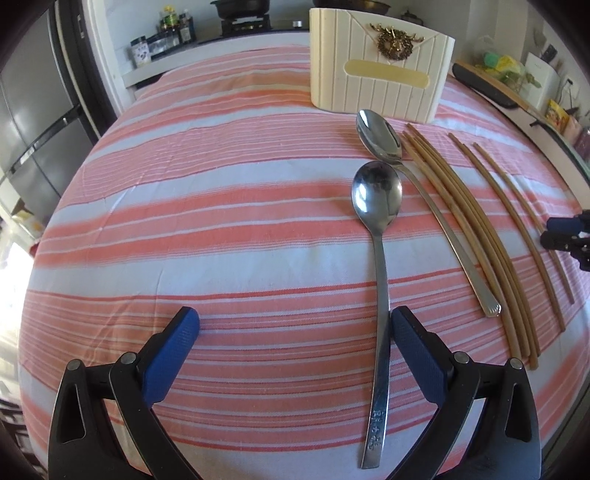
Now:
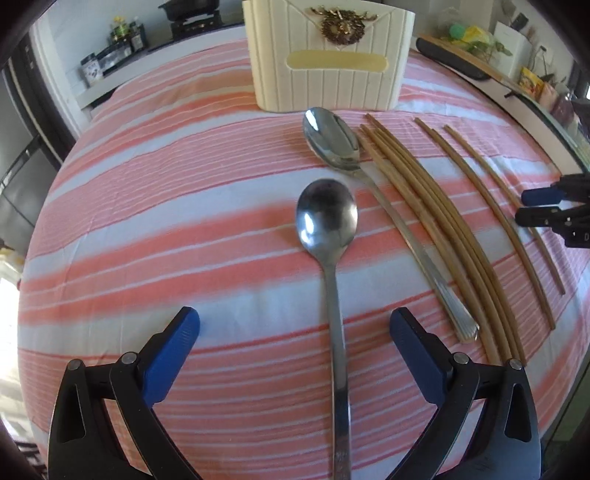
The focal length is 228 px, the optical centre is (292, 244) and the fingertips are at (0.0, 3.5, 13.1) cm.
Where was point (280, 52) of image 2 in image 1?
[340, 58]
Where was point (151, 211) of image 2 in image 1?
[209, 172]
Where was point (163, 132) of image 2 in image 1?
[221, 112]
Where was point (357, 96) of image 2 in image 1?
[400, 107]
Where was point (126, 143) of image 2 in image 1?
[181, 117]
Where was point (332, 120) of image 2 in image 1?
[381, 121]
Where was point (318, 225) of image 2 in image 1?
[372, 194]
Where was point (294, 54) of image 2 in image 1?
[351, 62]
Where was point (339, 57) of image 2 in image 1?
[389, 70]
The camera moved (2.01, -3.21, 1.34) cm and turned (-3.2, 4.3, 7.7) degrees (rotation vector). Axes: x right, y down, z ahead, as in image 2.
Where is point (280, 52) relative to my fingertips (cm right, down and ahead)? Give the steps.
In image 1: (340, 58)
Lens distortion: too large to triangulate
Depth by eye ~ 14.6 cm
Right of the camera ~ -1.1 cm
Down from the camera ~ -16.6 cm
From the fingertips = (right, down, depth) - fingertips = (-1.1, -16.6, 14.6) - (0.0, 3.5, 13.1) = (-1.1, -20.1, 1.5) cm
Is that point where the fingertips would close? no
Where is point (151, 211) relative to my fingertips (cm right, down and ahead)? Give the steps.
In image 1: (209, 172)
Lens distortion: large, but it mostly cancels out here
Without the rotation = (209, 172) rotated by (3.2, -4.3, -7.7) degrees = (177, 169)
Shift in y = 169 - 211 = -42 px
Pixels from centre = 169 - 244 = -75 px
Depth = (focal length * move down - pixels from centre * move ahead) / shift = (228 * (-3.21) - (-75) * 1.34) / (-42) = (-731.88 - (-100.5)) / (-42) = -631.38 / (-42) = 15.0 cm
Right of the camera ~ -10.9 cm
Down from the camera ~ -2.6 cm
From the fingertips = (right, down, depth) - fingertips = (-10.9, -2.6, 15.0) - (0.0, 3.5, 13.1) = (-10.9, -6.1, 1.9) cm
Is that point where the fingertips would close? no
